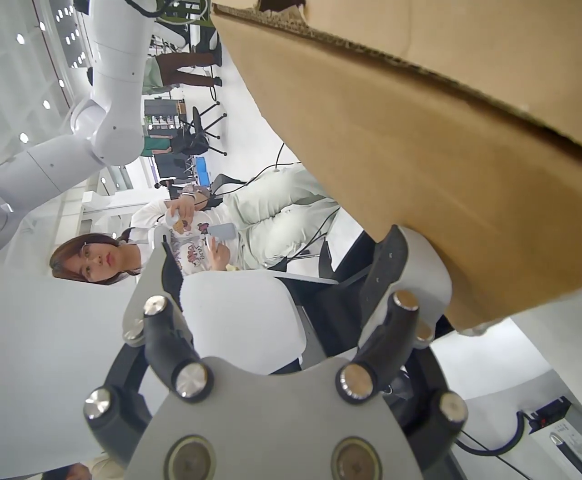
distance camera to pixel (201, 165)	400.9cm
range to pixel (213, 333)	28.1cm
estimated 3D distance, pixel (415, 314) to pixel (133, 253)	105.2cm
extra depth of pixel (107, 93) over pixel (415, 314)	32.4cm
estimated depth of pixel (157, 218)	89.8cm
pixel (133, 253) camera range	88.6cm
